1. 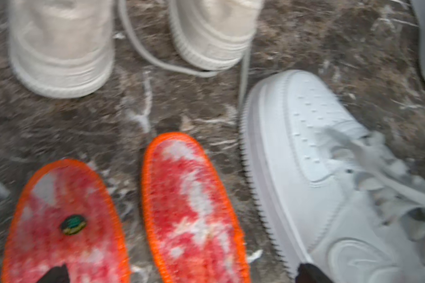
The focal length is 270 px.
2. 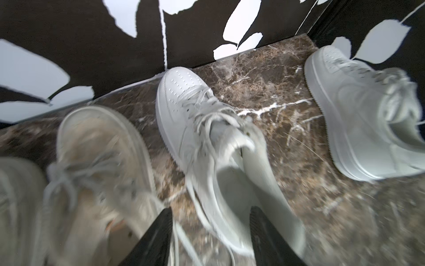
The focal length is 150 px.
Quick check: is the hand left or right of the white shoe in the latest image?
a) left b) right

a

